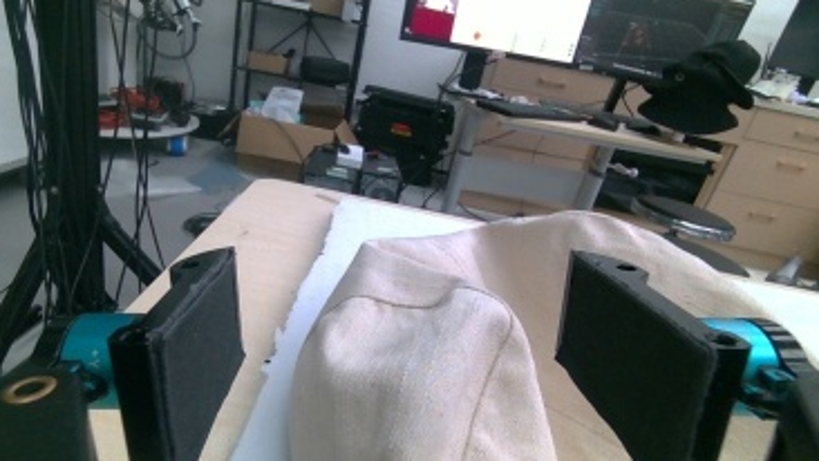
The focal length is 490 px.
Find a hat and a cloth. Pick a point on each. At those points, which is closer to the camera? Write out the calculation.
Hat: at (701, 86), depth ≈ 149.4 cm
Cloth: at (446, 430), depth ≈ 13.2 cm
Comparison: 13.2 < 149.4
Closer: cloth
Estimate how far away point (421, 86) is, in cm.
323.1
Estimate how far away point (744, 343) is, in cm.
7.0
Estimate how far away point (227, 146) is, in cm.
315.9
